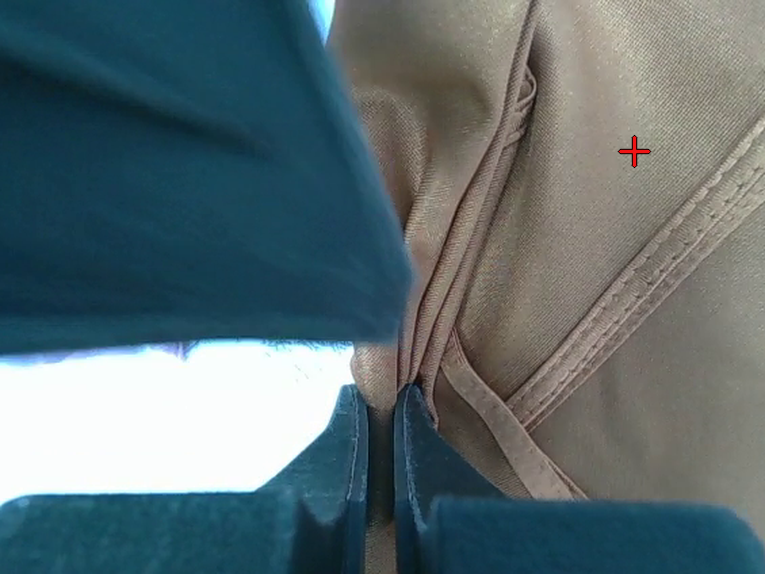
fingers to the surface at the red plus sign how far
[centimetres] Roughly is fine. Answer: 9
